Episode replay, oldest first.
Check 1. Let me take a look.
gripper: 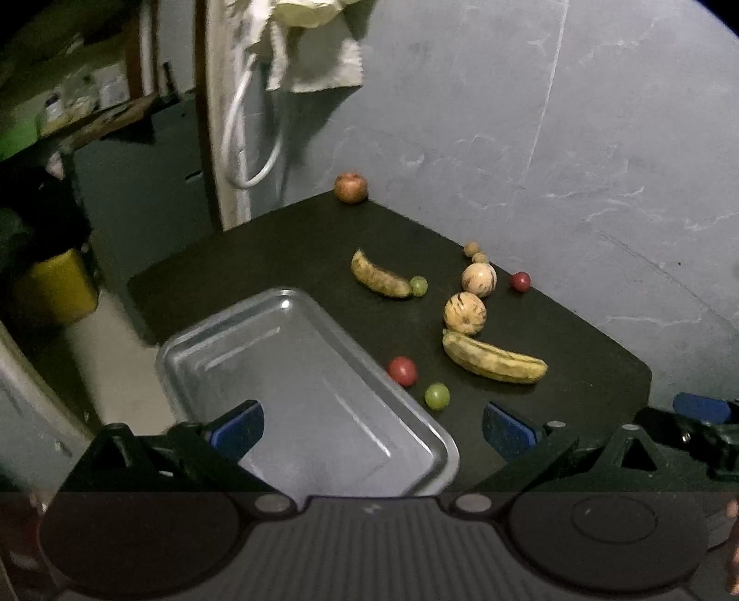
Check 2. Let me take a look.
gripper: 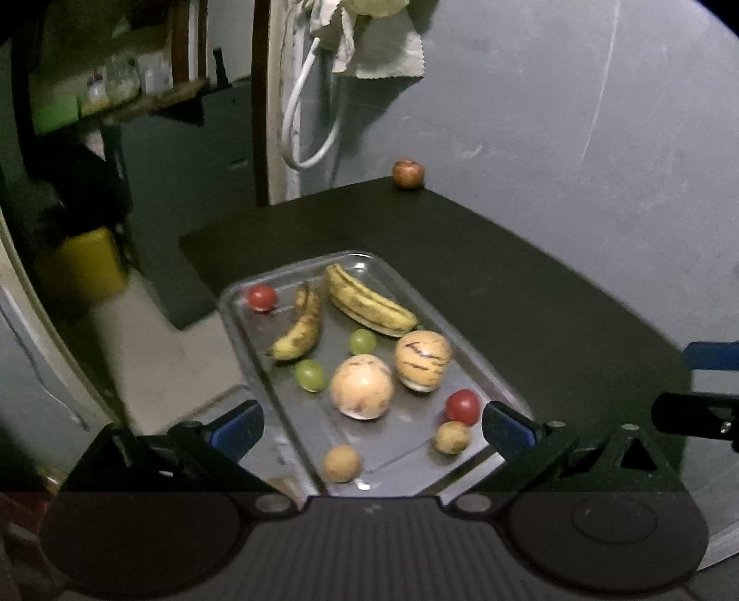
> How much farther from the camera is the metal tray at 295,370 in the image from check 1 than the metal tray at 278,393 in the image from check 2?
8 cm
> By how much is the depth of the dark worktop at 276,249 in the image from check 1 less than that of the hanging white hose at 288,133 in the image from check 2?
8 cm
